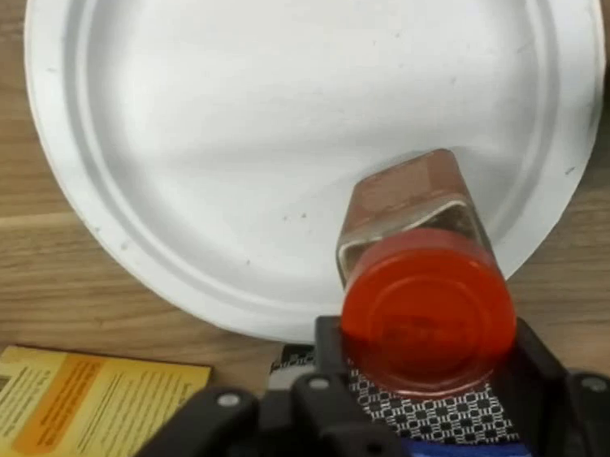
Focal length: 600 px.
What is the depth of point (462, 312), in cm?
14.0
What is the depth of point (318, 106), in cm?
24.6
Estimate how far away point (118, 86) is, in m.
0.244
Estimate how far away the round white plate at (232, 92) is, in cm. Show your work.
Physical size ≈ 21.9 cm
Opposite edges: (49, 159), (587, 159)
Size in pixels = 587 - 49 = 538 px
Distance from the camera = focal length · physical size / size in pixels = 600 · 21.9 / 538 = 24.4 cm
